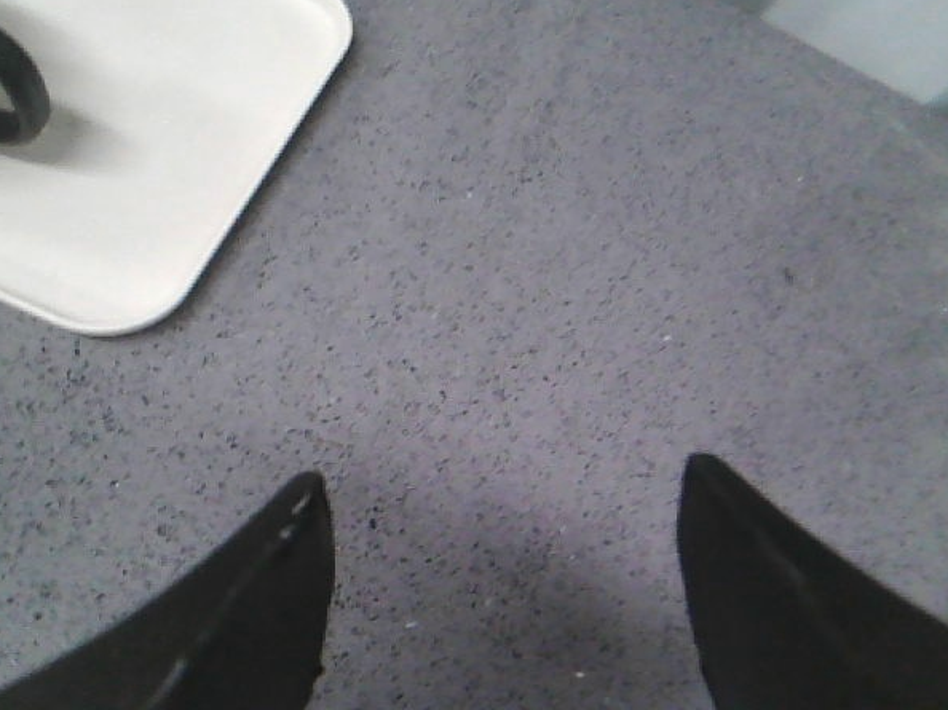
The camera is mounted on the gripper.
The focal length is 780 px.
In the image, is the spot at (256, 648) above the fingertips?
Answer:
no
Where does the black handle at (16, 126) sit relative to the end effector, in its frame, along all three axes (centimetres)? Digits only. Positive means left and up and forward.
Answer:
(19.2, 2.9, 21.3)
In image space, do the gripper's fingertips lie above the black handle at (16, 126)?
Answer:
no
